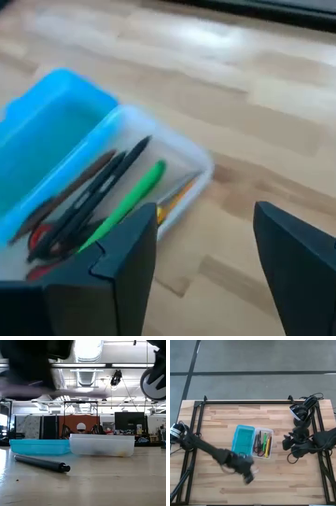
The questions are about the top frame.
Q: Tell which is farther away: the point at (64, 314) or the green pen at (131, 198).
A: green pen at (131, 198)
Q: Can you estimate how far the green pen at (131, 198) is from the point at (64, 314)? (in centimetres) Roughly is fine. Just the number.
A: 26
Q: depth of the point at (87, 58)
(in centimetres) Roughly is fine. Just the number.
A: 46
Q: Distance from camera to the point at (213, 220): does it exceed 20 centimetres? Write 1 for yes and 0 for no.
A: 1
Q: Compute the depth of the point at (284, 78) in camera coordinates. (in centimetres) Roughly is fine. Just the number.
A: 35
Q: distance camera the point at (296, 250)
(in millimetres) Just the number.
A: 75
